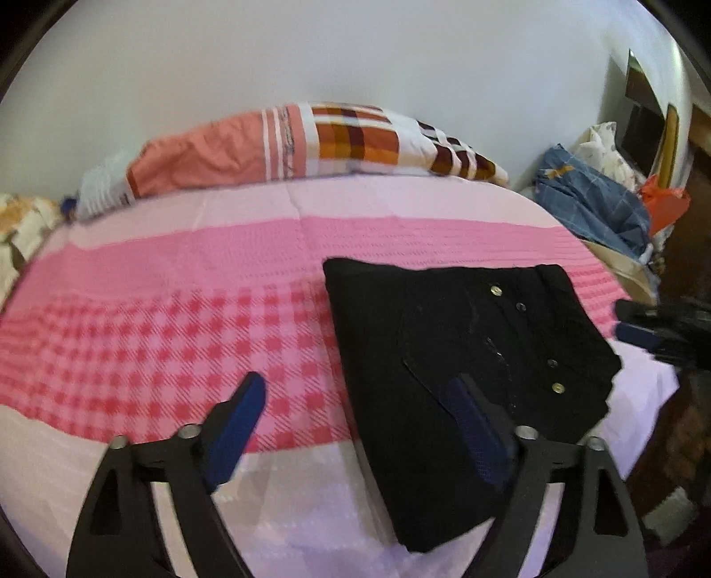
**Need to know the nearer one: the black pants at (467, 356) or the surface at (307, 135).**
black pants at (467, 356)

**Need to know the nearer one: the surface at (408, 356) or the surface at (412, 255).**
surface at (408, 356)

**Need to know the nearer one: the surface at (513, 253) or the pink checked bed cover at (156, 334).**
pink checked bed cover at (156, 334)

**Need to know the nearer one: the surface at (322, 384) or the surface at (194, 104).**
surface at (322, 384)

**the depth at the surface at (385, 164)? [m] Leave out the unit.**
0.499

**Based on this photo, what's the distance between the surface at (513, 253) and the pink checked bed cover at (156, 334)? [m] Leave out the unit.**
0.477

